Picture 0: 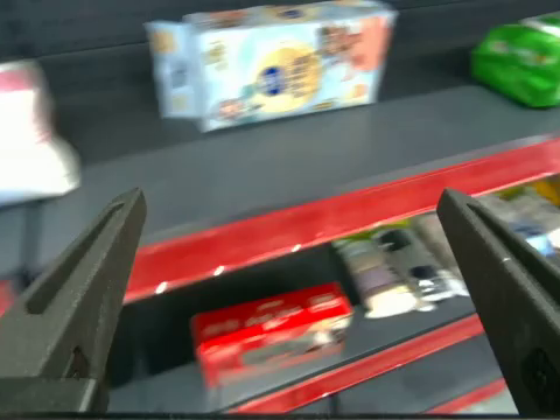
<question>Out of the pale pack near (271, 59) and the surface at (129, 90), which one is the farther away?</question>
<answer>The surface at (129, 90) is further away.</answer>
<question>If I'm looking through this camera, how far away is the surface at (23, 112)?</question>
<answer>Roughly 11.5 in.</answer>
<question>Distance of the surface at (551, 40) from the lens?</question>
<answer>I'd say 17.8 in.</answer>
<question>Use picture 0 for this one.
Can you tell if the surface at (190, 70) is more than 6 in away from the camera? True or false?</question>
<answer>True</answer>
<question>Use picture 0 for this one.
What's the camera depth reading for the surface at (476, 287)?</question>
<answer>It's 4.3 in away.</answer>
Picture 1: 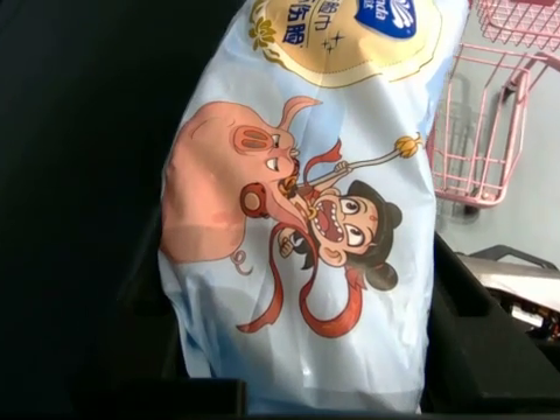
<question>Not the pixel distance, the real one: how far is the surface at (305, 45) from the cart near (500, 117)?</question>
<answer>~52.7 in</answer>
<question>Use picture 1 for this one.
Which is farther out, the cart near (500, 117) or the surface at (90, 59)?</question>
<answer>It's the cart near (500, 117).</answer>
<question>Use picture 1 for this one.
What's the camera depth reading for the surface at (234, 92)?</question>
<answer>4.3 in from the camera.</answer>
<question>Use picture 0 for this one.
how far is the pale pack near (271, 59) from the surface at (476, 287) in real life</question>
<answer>Roughly 13.5 in.</answer>
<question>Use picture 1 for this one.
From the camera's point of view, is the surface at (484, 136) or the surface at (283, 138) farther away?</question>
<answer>The surface at (484, 136).</answer>
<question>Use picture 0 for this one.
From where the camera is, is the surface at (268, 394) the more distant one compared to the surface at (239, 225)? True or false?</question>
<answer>True</answer>
